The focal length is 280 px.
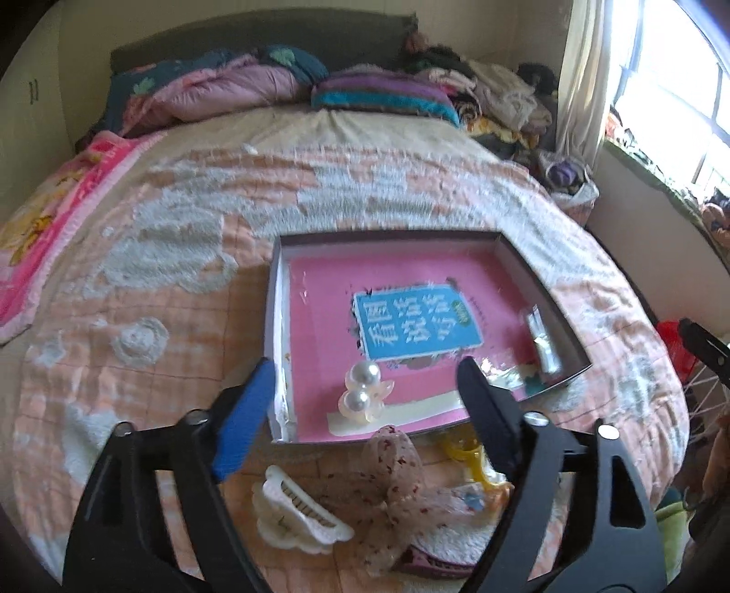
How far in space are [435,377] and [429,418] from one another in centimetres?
3.9

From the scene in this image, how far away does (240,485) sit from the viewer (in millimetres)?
156

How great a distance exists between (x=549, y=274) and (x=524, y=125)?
58.80 inches

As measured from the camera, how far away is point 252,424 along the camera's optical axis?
85 millimetres

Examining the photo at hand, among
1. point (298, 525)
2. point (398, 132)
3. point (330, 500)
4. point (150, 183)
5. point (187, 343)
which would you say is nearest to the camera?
point (298, 525)

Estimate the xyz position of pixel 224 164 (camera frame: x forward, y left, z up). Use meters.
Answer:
(0.482, 0.288, 0.258)

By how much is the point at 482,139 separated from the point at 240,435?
1.736m

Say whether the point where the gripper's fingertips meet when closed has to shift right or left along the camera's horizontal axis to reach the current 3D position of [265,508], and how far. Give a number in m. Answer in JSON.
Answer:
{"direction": "left", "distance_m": 0.062}

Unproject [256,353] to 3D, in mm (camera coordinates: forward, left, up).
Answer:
(236, 98, -57)

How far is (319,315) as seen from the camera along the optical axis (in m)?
0.275

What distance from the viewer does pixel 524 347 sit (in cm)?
26.5

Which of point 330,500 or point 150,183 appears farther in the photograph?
point 150,183

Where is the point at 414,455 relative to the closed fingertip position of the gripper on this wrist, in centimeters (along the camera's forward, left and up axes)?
(1.2, -3.0, -6.3)

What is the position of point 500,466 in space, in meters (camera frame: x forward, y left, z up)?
(0.063, -0.040, -0.051)

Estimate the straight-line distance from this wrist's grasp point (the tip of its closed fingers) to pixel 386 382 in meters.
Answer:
0.083

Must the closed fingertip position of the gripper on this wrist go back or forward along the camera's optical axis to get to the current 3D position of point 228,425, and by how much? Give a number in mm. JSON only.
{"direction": "back", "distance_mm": 59}

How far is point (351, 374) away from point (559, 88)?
1982mm

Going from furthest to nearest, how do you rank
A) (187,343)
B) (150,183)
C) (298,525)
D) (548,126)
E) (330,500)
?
(548,126) > (150,183) > (187,343) > (330,500) > (298,525)

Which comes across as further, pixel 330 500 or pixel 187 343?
pixel 187 343

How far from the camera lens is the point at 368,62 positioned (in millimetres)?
1375

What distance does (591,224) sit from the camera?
4.313ft

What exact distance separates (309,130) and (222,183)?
1.318ft

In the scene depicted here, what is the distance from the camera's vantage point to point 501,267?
354mm

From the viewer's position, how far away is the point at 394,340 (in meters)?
0.259

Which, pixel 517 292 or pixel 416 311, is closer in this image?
pixel 416 311

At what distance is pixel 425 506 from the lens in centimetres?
12.4

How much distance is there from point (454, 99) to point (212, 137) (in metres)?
1.240
